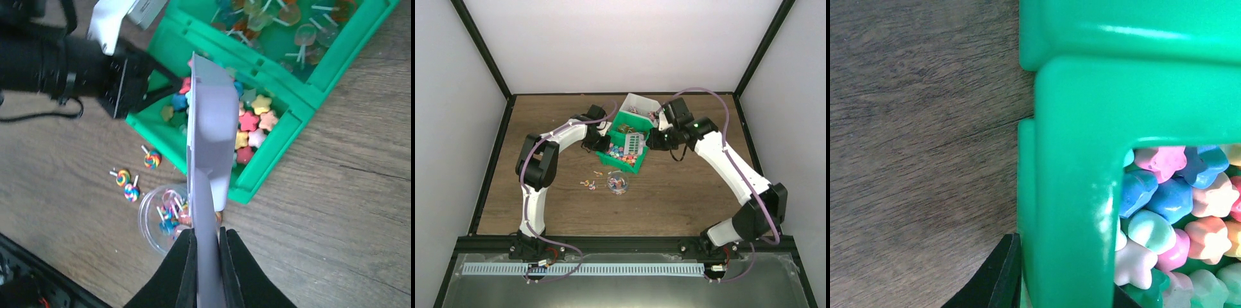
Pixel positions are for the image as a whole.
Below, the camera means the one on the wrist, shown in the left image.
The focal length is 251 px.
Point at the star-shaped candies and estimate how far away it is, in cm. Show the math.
Position in the image: (253, 122)
Opposite edges: (249, 111), (249, 131)
Size in pixels = 131 - 111 = 20 px
Real size ~ 2.3 cm
Depth = focal length * real size / size in pixels = 251 * 2.3 / 20 = 28.9 cm
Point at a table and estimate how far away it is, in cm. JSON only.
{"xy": [334, 212], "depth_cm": 26.2}
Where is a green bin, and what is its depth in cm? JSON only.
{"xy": [273, 157], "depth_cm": 25.5}
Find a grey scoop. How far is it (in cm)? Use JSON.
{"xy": [210, 147], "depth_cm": 12.5}
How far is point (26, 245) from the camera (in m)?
0.50
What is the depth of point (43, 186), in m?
0.47
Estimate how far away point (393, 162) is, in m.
0.24
